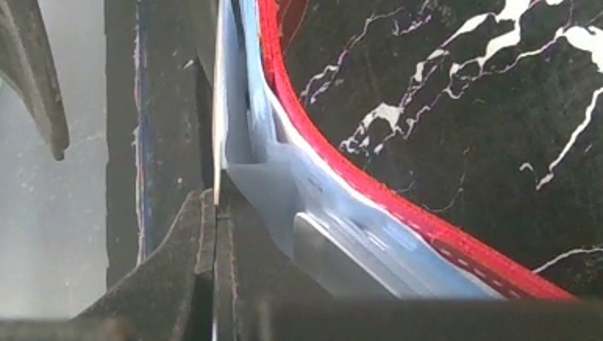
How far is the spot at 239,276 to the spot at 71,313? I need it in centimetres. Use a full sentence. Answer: The straight-line distance between the spot at 239,276 and the spot at 71,313 is 44.0 cm.
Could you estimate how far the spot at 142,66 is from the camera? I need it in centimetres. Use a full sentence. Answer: The distance between the camera and the spot at 142,66 comes out to 47.8 cm.
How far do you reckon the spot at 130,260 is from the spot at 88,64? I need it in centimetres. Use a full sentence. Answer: The real-world distance between the spot at 130,260 and the spot at 88,64 is approximately 21.8 cm.
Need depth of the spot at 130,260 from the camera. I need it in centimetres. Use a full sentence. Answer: The spot at 130,260 appears at a camera distance of 43.0 cm.
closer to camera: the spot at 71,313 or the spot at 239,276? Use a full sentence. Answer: Of the spot at 71,313 and the spot at 239,276, the one in front from the camera's view is the spot at 239,276.
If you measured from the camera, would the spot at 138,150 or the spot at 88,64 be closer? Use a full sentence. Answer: Measured from the camera, the closer of the spot at 138,150 and the spot at 88,64 is the spot at 138,150.
